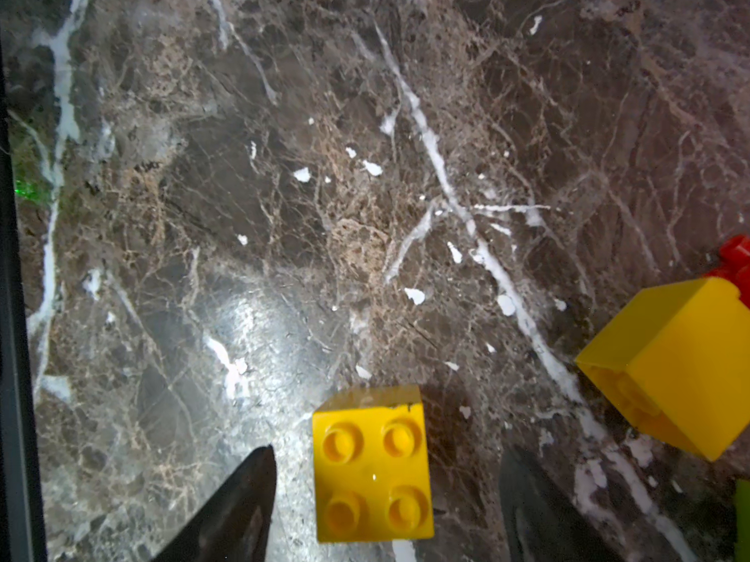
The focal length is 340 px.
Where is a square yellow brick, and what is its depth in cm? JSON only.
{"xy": [372, 463], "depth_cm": 9.2}
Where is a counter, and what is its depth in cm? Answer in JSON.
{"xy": [323, 169], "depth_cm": 14.7}
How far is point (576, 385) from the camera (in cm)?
12.7
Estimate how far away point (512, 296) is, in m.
0.13
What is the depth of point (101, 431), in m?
0.14
